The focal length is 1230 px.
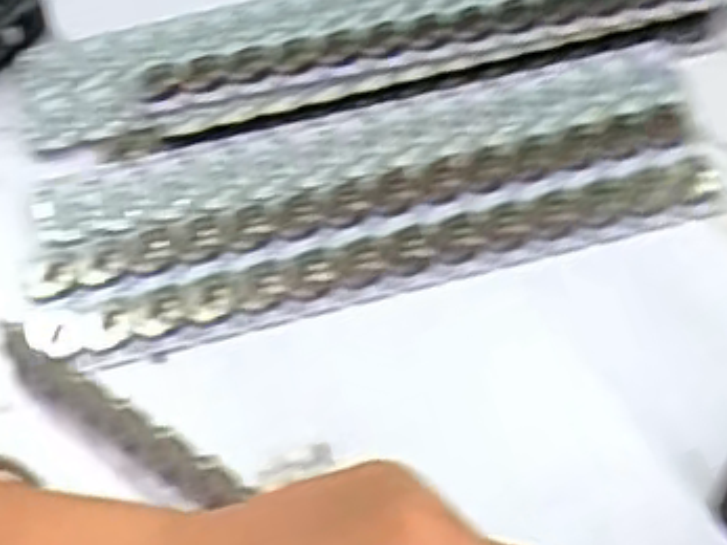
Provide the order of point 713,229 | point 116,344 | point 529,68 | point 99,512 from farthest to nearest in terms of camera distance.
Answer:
point 529,68 > point 713,229 > point 116,344 > point 99,512

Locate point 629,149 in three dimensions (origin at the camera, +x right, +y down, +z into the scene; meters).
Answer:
(0.102, -0.047, 0.479)

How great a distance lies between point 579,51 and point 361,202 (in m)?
0.118

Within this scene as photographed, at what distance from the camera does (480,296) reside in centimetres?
43.8

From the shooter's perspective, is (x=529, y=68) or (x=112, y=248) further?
(x=529, y=68)

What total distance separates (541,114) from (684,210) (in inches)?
2.66

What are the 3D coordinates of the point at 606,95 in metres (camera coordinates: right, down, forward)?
(0.096, -0.070, 0.495)

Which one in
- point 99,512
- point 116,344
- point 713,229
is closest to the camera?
point 99,512

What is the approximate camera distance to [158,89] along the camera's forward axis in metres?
0.474

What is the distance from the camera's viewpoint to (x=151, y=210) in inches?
17.58

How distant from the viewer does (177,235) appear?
1.449ft

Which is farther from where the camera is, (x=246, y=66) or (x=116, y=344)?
(x=246, y=66)

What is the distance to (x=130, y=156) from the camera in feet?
1.523

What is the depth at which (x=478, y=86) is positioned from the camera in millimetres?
494

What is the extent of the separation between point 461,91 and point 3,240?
0.618 ft

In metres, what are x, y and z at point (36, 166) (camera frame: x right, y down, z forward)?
(-0.125, -0.040, 0.461)

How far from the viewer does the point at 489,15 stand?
508 millimetres

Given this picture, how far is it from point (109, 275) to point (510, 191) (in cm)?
15.1

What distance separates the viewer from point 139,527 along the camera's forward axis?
29.0 centimetres

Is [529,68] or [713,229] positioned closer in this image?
[713,229]

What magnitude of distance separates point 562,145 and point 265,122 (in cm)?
11.5

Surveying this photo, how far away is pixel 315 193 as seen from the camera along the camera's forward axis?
45.9 cm

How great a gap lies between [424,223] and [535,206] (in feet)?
0.139
